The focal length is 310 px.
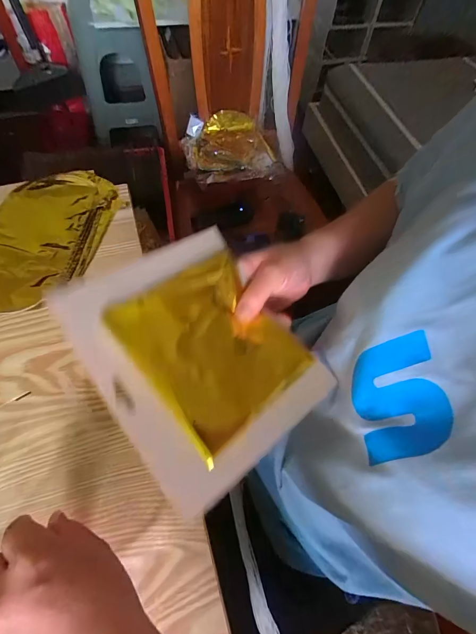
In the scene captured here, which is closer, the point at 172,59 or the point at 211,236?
the point at 211,236

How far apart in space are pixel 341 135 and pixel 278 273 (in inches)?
77.38

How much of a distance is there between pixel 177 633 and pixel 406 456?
0.223 m

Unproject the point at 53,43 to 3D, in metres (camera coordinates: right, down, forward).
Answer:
(-0.881, -1.307, 1.499)

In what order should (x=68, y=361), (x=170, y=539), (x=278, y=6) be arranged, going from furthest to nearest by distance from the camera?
(x=278, y=6) > (x=68, y=361) > (x=170, y=539)

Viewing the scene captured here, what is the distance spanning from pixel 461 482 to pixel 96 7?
1900 mm

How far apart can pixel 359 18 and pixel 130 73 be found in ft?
4.599

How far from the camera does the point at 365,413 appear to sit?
224mm

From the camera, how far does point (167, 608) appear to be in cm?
24.8

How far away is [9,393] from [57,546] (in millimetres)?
187

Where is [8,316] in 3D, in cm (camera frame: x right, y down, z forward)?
(-26.0, -0.1, 35.5)

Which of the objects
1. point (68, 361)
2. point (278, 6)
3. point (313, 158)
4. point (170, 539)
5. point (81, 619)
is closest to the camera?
point (81, 619)

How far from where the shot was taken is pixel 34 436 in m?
0.302

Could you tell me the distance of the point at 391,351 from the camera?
21.4 centimetres

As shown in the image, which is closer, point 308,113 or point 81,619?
point 81,619

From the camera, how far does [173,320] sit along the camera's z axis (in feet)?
0.839

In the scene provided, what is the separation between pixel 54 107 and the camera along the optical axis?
5.263ft

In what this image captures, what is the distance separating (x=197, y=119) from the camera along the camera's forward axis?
91.8cm

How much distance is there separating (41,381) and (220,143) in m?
0.832

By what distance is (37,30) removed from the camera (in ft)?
4.759

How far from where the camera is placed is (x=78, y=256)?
1.292ft

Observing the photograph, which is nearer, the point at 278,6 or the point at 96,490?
the point at 96,490

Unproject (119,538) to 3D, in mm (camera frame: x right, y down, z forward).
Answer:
(-101, 190, 269)
